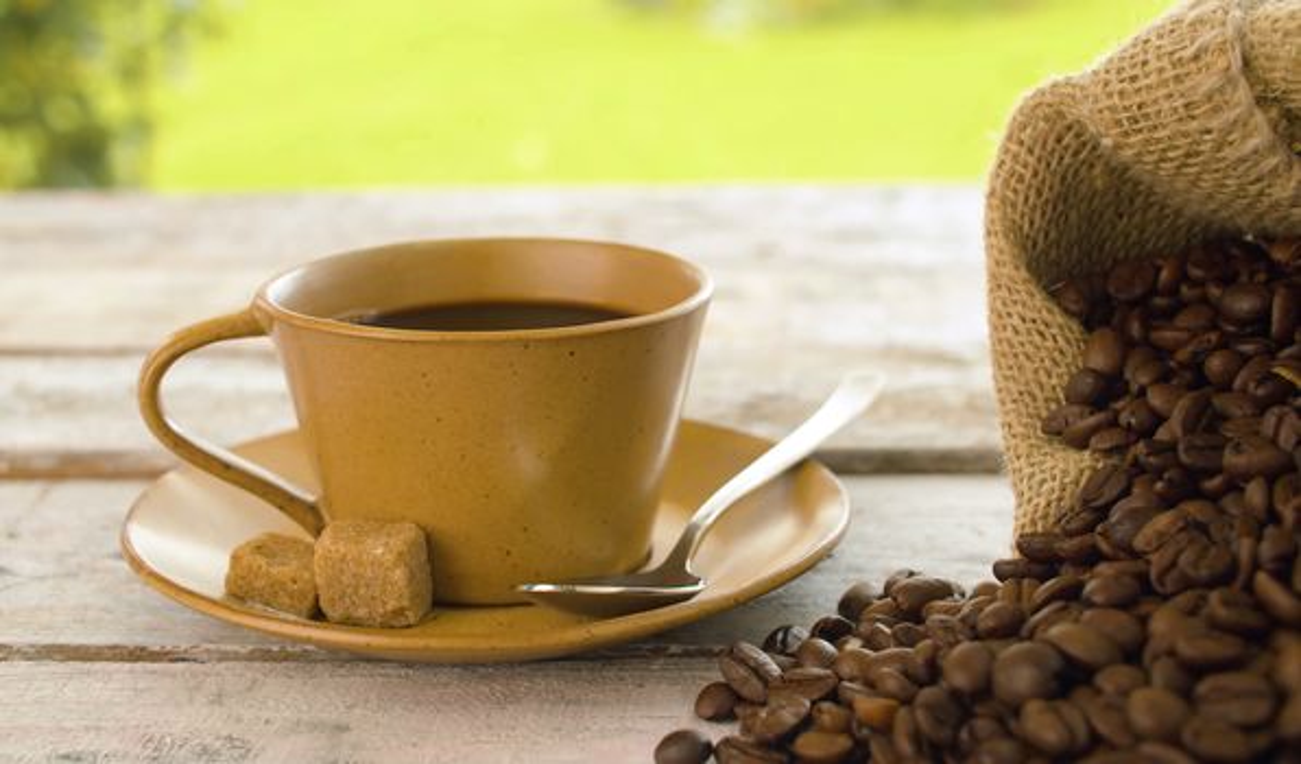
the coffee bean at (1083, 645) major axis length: 0.013 m
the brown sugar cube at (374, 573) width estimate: 0.020 m
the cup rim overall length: 0.089 m
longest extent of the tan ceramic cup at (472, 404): 0.102 m
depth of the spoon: 0.496 m
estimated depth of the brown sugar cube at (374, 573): 0.452 m
